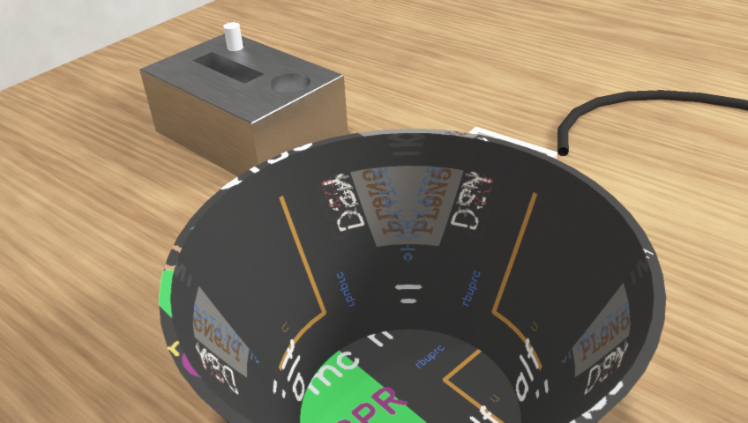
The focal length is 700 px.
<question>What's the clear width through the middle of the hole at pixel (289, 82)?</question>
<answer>2.5cm.</answer>
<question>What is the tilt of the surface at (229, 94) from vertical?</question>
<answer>90 degrees.</answer>
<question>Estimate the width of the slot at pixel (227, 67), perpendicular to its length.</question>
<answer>1.6cm.</answer>
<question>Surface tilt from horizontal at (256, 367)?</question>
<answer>68 degrees.</answer>
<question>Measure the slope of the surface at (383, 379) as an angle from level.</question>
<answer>0 degrees.</answer>
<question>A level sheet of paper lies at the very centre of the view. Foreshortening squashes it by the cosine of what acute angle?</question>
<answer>52 degrees.</answer>
